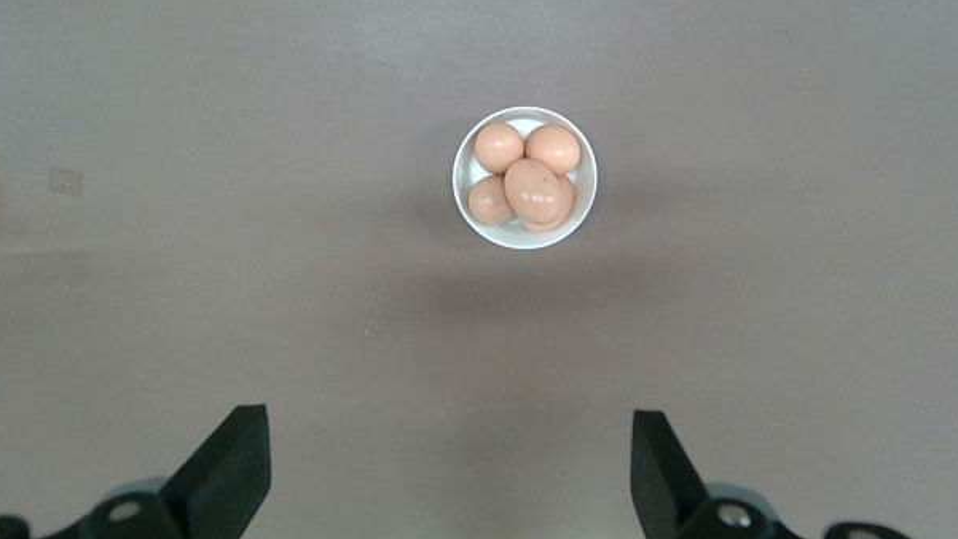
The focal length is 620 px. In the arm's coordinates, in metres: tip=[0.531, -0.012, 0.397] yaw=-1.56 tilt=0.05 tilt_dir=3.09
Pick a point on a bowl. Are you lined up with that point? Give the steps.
Bowl: at (512, 235)
Where the gripper would land: (480, 202)
Error right in the image ≈ 0.027 m
Error up in the image ≈ -0.031 m
Image right, in the arm's axes = (cos(yaw), sin(yaw)) = (cos(-1.56), sin(-1.56)) = (0.011, -1.000)
Image up, in the arm's axes = (-sin(yaw), cos(yaw)) = (1.000, 0.011)
Move = error right × image right + error up × image up = 0.027 × (0.011, -1.000) + (-0.031) × (1.000, 0.011) = (-0.031, -0.027) m
Goal = tip + move = (0.531, -0.012) + (-0.031, -0.027) = (0.500, -0.039) m
Distance to move = √((-0.031)² + (-0.027)²) = 0.041 m
Lined up (within 0.02 m)? 0.041 ≥ 0.02, so no
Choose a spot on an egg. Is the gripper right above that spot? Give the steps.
Egg: at (498, 141)
Where the gripper would land: (480, 202)
Error right in the image ≈ 0.016 m
Error up in the image ≈ 0.050 m
Image right, in the arm's axes = (cos(yaw), sin(yaw)) = (cos(-1.56), sin(-1.56)) = (0.011, -1.000)
Image up, in the arm's axes = (-sin(yaw), cos(yaw)) = (1.000, 0.011)
Move = error right × image right + error up × image up = 0.016 × (0.011, -1.000) + 0.050 × (1.000, 0.011) = (0.050, -0.015) m
Goal = tip + move = (0.531, -0.012) + (0.050, -0.015) = (0.581, -0.027) m
Distance to move = √(0.050² + (-0.015)²) = 0.052 m
Lined up (within 0.02 m)? 0.052 ≥ 0.02, so no
